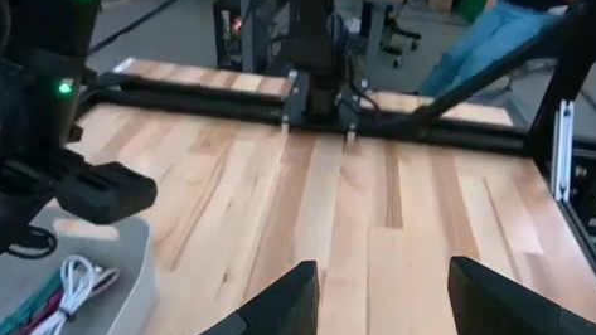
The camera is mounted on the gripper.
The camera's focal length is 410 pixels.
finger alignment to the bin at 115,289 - Left: 222 mm, down: 143 mm
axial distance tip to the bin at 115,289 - 226 mm
